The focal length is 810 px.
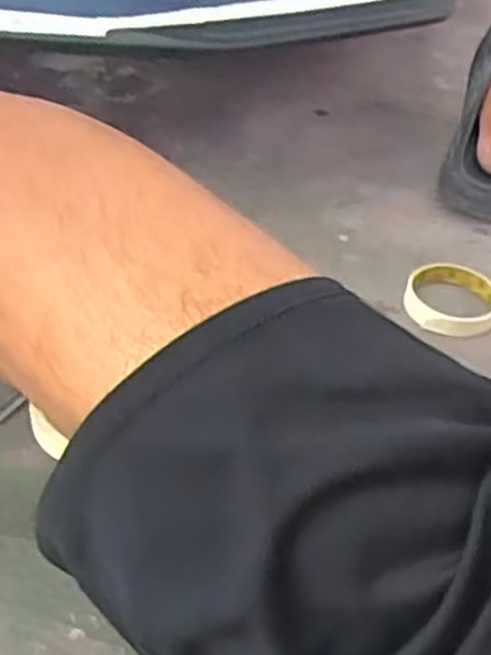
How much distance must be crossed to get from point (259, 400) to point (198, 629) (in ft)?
0.333

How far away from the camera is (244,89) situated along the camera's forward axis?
103.3 centimetres

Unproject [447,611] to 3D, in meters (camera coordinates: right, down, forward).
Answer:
(0.071, 0.099, 0.278)

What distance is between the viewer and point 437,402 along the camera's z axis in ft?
1.016

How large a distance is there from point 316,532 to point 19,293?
13.6cm

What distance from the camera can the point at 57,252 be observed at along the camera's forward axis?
288 mm

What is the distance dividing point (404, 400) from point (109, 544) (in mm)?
128

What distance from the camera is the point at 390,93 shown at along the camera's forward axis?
112.1 cm

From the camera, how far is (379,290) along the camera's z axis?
0.753 m

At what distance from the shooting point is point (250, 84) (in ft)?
3.413

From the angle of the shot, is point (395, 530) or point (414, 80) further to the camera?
point (414, 80)

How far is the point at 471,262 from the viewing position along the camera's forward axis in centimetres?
80.2

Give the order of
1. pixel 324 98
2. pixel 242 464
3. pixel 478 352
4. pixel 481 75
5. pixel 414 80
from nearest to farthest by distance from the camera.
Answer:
pixel 242 464, pixel 478 352, pixel 481 75, pixel 324 98, pixel 414 80

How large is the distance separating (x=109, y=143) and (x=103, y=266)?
0.202ft

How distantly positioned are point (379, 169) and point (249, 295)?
680mm

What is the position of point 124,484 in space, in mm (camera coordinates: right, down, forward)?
(-45, 59, 299)

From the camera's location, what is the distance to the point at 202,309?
0.287 m

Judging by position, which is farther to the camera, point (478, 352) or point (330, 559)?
point (478, 352)

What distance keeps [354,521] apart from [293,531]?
22 mm

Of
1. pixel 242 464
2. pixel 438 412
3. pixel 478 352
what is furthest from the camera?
pixel 478 352

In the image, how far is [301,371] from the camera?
0.930 feet

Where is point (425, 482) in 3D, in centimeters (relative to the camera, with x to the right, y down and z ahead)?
(6.4, 5.5, 28.5)
